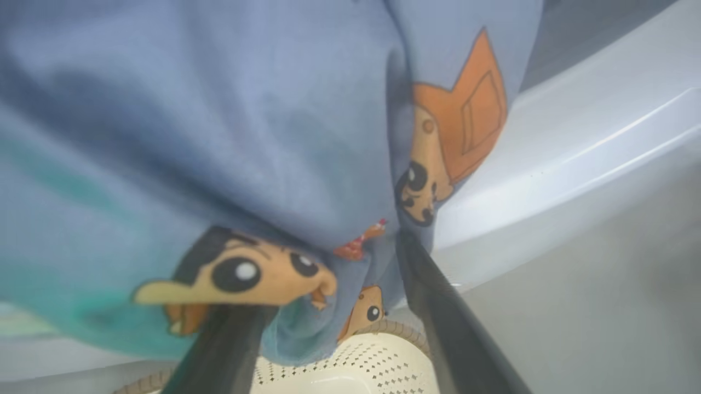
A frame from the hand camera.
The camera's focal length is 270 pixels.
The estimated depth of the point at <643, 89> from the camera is 10.0 cm.
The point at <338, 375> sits 28.2 cm from the camera.
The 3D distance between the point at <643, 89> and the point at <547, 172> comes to 4.7 cm.
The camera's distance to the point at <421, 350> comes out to 21.8 cm.
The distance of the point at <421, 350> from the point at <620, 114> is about 20.5 cm.
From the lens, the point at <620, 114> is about 11.0 cm away.
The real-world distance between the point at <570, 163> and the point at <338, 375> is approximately 28.7 cm.
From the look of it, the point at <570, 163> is 12.6 cm from the camera.
